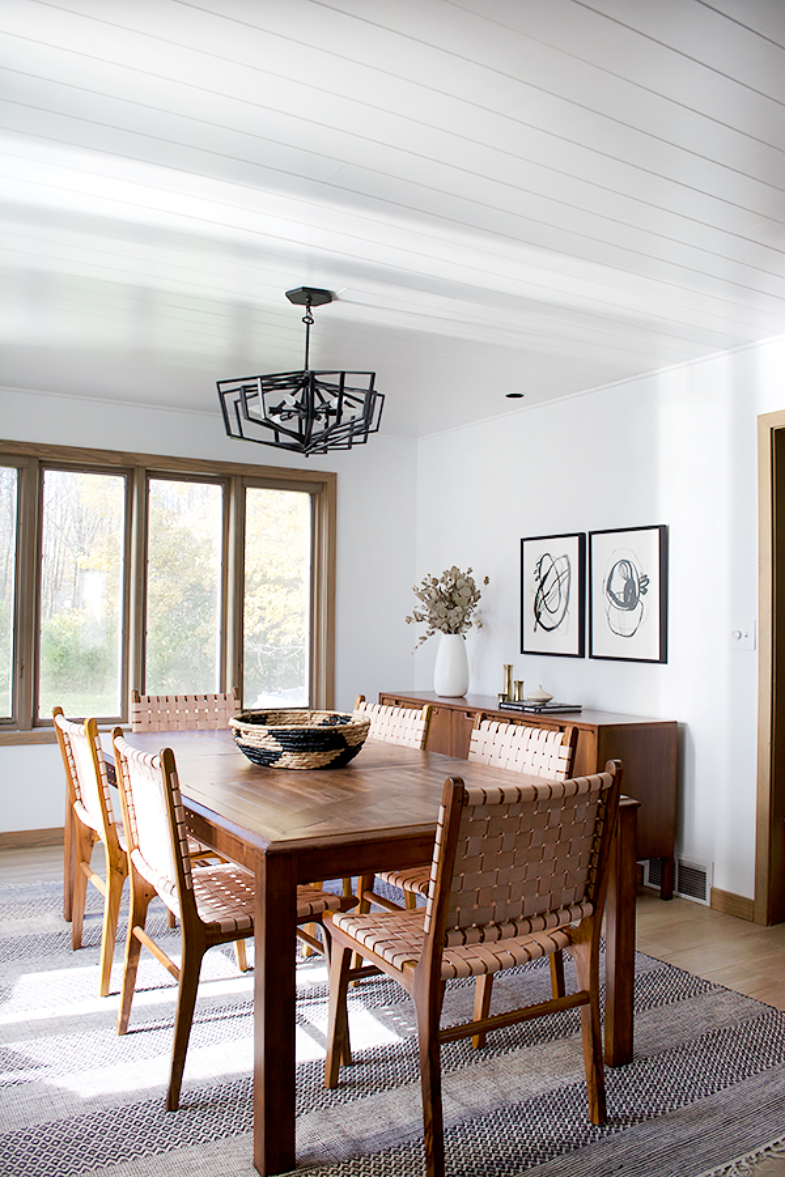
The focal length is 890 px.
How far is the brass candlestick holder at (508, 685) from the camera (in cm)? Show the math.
Opposite edges: (507, 664), (508, 701)
Real span ≈ 19.4 cm
Span in pixels = √((508 - 507)² + (701 - 664)²) = 37 px
Distance from the camera = focal length × real span / span in pixels = 890 × 19.4 / 37 = 466.6 cm
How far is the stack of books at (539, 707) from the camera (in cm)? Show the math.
Opposite edges: (498, 707), (581, 707)
Real span ≈ 40.1 cm
Span in pixels = 581 - 498 = 83 px
Distance from the camera = focal length × real span / span in pixels = 890 × 40.1 / 83 = 430.0 cm
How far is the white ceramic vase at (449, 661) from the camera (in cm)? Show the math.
Opposite edges: (450, 633), (450, 697)
Real span ≈ 36.5 cm
Span in pixels = 697 - 633 = 64 px
Distance from the camera = focal length × real span / span in pixels = 890 × 36.5 / 64 = 507.6 cm
